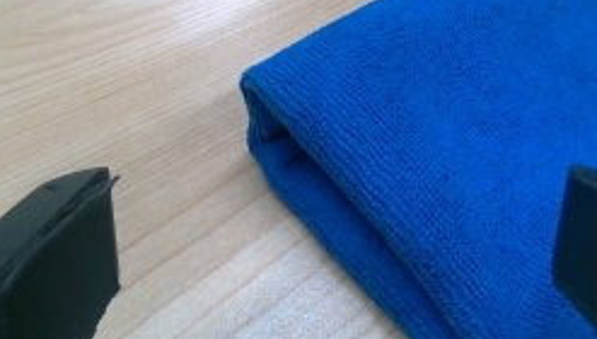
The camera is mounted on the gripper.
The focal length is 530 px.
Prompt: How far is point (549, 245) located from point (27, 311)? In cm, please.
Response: They're about 12.2 centimetres apart.

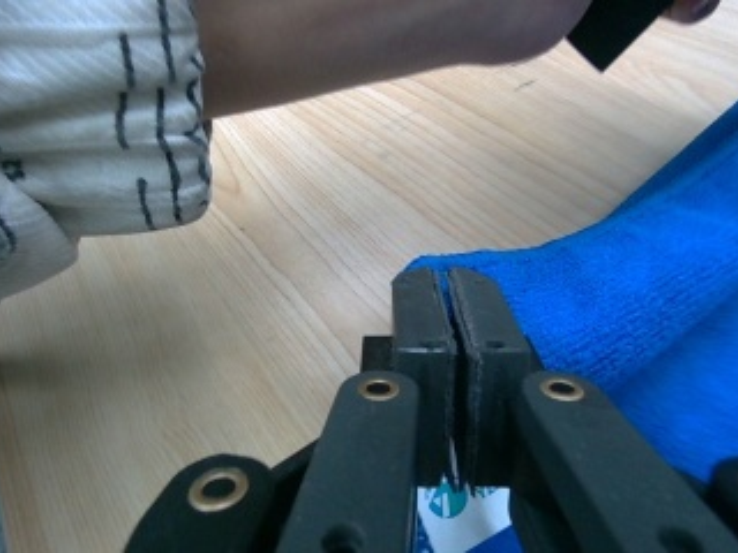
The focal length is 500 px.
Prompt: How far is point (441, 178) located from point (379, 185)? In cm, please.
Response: They're about 3.0 centimetres apart.

